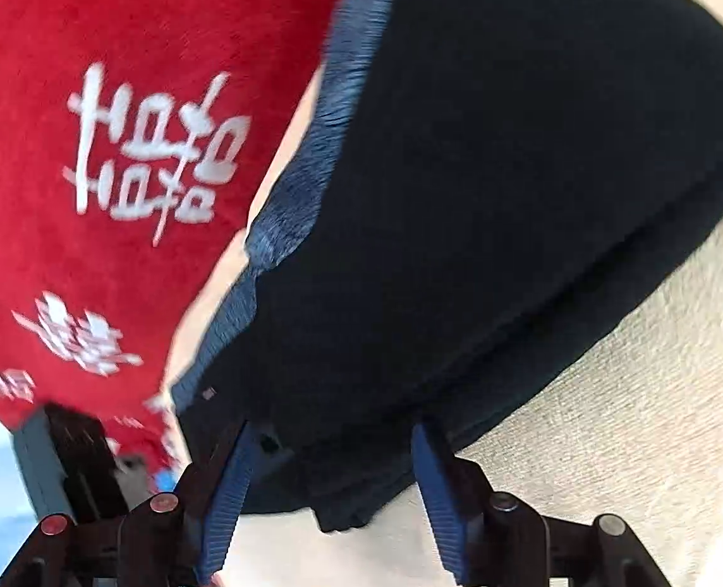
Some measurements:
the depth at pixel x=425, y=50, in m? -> 0.101 m
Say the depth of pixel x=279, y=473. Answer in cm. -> 26.8 cm
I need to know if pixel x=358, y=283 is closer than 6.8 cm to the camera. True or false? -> False
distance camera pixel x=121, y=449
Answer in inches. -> 38.6 in
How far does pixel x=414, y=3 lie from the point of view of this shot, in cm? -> 10.0 cm
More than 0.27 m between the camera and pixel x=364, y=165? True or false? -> False
